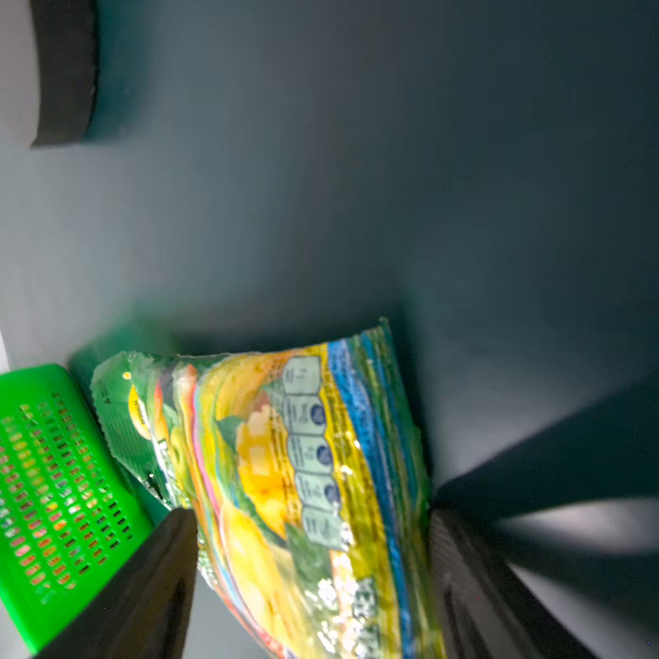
If the hand keeps moving straight where it points, how far until the fingertips are level with the green basket @ 55,520 (centimetres)? No need to be exact. Leave out the unit. 13
The green basket @ 55,520 — left of the gripper or not? yes
